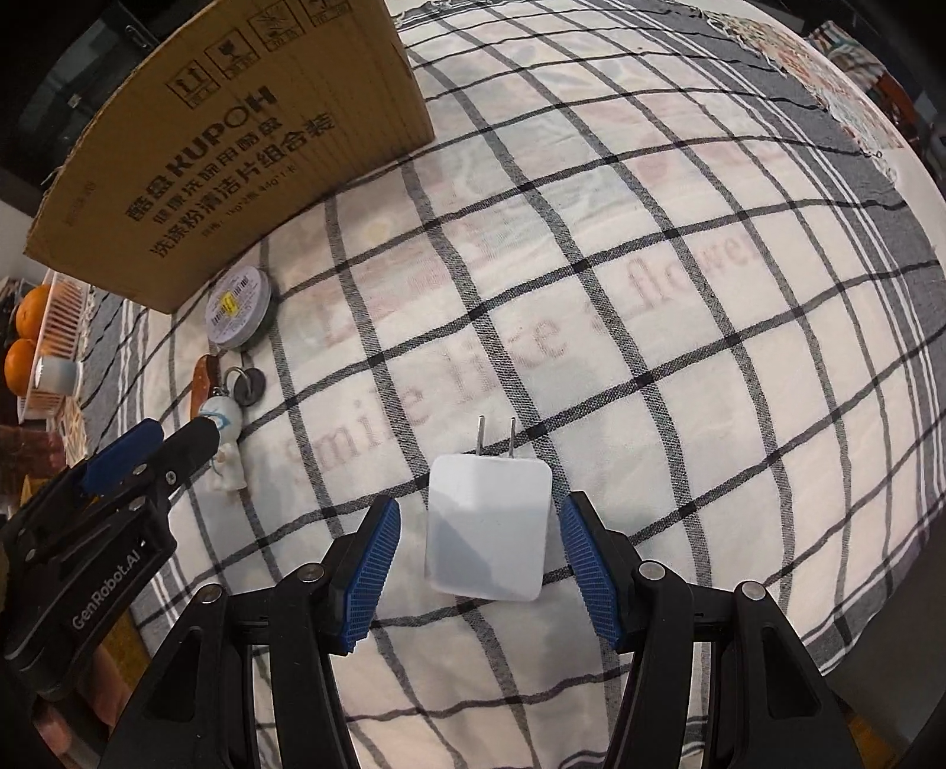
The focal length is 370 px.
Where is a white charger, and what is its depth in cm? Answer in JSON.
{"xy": [488, 506], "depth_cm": 12.6}
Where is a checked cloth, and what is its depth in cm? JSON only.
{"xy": [638, 249], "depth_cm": 15.0}
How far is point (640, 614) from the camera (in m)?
0.065
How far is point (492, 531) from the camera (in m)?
0.125
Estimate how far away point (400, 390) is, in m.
0.160
